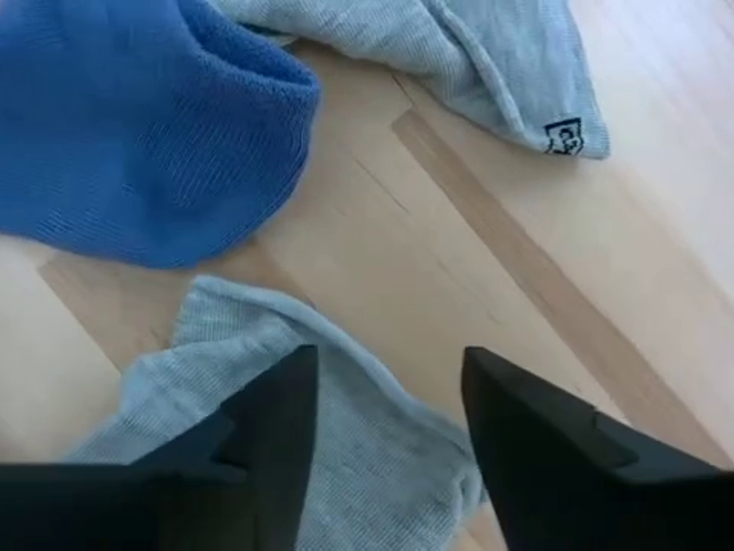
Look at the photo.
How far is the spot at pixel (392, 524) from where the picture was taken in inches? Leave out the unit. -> 4.6
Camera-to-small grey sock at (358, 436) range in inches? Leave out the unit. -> 4.6
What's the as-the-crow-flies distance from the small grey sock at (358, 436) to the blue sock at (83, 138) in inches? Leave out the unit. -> 3.5
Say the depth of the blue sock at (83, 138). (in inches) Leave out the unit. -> 3.8
